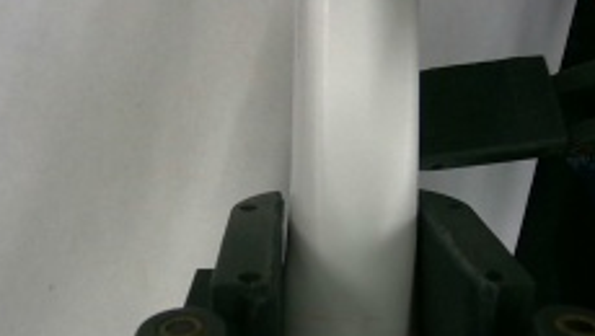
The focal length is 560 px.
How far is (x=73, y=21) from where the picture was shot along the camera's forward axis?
161mm

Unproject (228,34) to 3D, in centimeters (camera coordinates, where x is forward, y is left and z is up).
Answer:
(17.4, 2.1, 4.0)

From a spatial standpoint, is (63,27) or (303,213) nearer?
(303,213)

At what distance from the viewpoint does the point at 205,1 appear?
17.3cm

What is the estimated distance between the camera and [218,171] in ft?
0.558

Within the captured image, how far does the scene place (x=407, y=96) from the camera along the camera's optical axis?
8.1 cm

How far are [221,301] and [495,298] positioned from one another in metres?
0.031

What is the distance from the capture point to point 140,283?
0.529 feet

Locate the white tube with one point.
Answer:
[353,187]

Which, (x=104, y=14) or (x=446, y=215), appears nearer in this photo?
(x=446, y=215)

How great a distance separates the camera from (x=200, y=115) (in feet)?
0.557

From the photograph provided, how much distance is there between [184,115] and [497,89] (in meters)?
0.088

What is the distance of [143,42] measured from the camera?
167mm

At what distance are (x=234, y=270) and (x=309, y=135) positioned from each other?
2.3 cm

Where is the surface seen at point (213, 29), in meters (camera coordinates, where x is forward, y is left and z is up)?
(0.173, 0.026, 0.042)

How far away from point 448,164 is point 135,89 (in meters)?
0.091

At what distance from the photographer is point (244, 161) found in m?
0.173

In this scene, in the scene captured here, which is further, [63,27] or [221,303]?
[63,27]
